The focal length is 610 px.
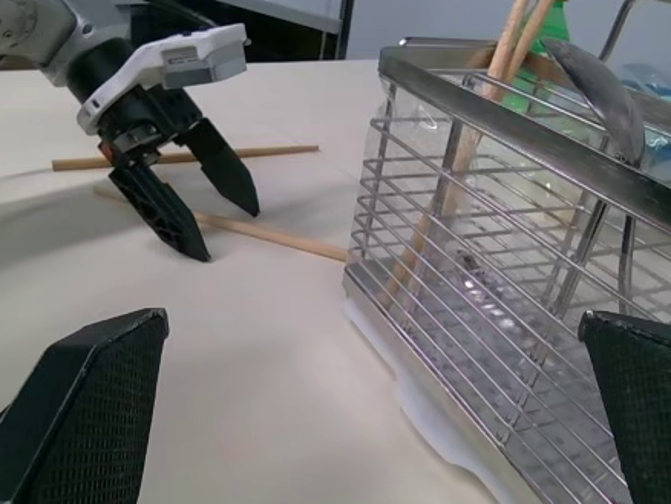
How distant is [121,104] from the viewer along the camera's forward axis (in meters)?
0.344

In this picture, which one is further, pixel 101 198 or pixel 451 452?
pixel 101 198

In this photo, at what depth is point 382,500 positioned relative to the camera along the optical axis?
0.229 metres

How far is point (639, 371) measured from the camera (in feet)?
0.287

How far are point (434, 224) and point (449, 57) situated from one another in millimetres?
84

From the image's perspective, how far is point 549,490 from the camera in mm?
214

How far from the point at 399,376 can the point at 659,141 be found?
5.54 inches

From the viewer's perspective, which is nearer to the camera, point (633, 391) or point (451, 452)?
point (633, 391)

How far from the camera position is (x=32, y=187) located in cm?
40.7

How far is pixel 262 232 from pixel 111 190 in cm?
11.5

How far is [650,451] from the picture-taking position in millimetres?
83

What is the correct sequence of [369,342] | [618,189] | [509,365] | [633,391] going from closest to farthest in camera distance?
[633,391] < [618,189] < [509,365] < [369,342]

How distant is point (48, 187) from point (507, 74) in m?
0.306

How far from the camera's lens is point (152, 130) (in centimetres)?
35.1

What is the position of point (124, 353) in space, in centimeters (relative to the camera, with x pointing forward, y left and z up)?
(8.0, 2.9, -1.4)

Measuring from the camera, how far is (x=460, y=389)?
0.820ft

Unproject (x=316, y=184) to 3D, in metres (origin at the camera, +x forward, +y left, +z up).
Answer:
(0.487, 0.016, 0.053)

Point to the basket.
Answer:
(518, 311)
